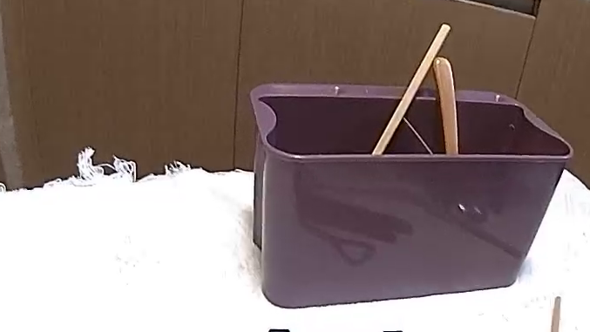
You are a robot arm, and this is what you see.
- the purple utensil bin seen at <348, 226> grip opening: 12 cm
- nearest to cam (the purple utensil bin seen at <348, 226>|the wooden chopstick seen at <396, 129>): the purple utensil bin
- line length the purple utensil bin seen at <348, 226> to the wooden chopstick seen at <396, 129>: 8 cm
